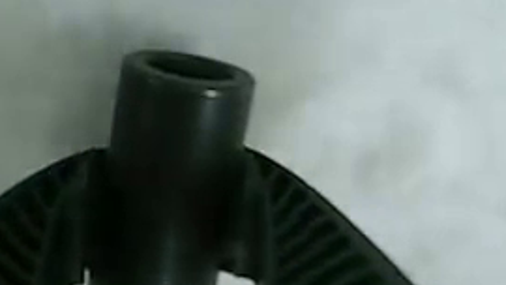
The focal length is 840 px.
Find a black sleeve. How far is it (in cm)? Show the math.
Location: (175, 186)
Endpoints: (108, 180), (237, 204)
Span in pixels = √((237 - 108)² + (204 - 180)²) = 131 px
Actual span ≈ 1.9 cm
Depth = focal length · actual span / span in pixels = 840 · 1.9 / 131 = 12.2 cm
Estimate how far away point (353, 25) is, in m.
0.125
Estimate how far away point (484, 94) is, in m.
0.128
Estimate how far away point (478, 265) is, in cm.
13.7
